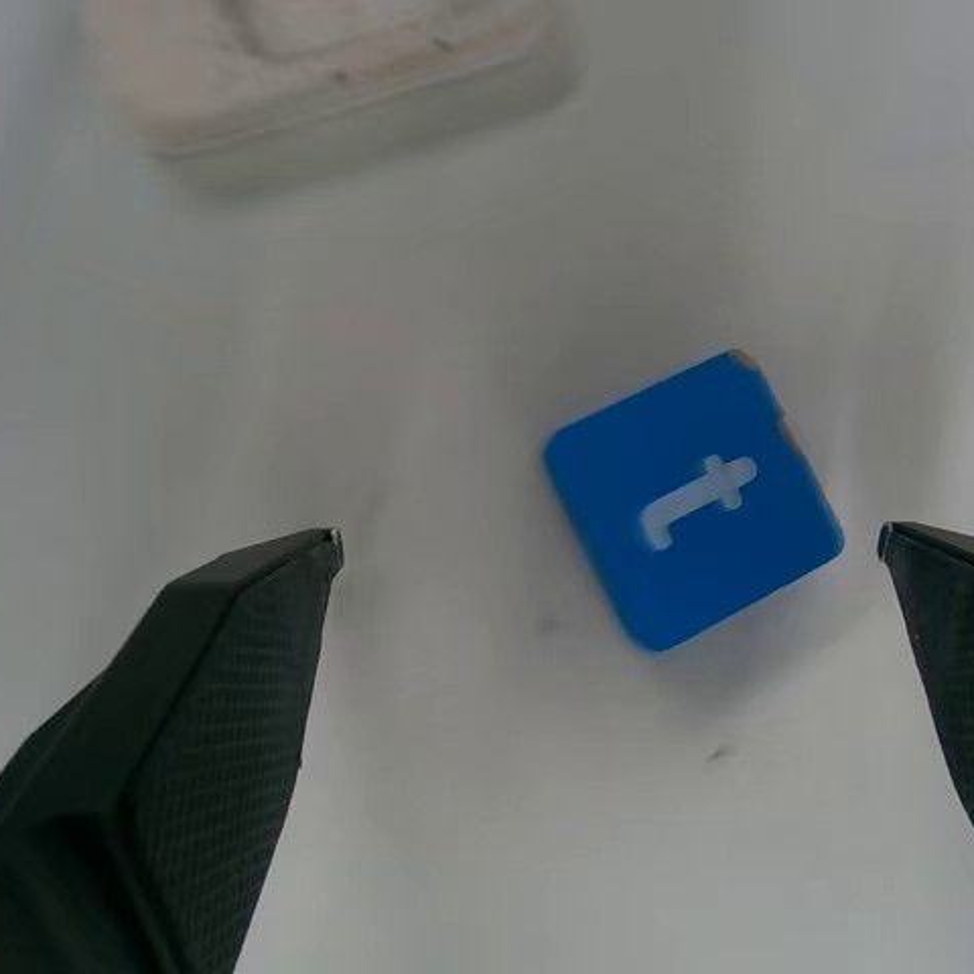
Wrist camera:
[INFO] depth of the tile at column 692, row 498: 10.5cm.
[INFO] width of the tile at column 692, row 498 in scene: 3.1cm.
